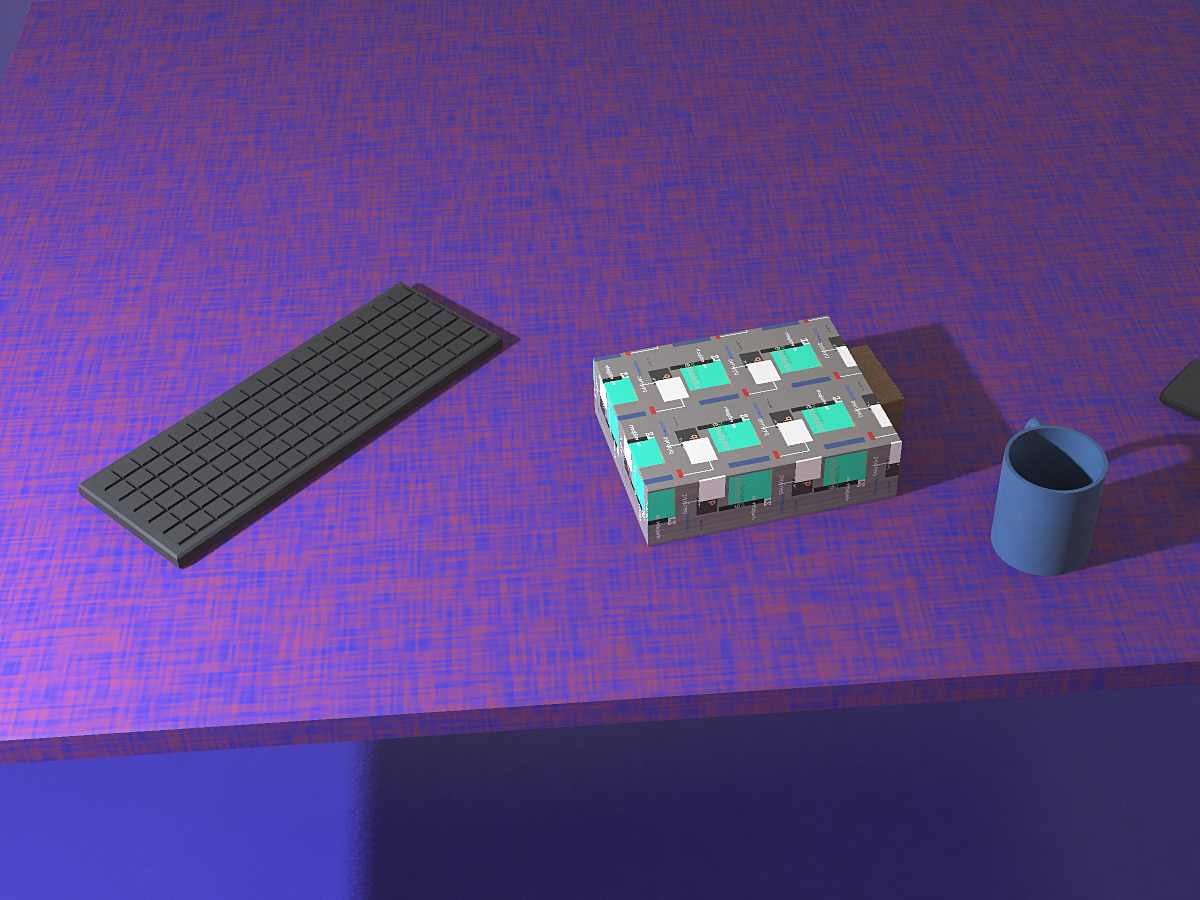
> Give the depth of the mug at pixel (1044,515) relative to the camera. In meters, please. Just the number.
1.30
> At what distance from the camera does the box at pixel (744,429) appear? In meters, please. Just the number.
1.39
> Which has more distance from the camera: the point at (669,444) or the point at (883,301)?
point at (883,301)
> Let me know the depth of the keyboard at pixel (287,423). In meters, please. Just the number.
1.47
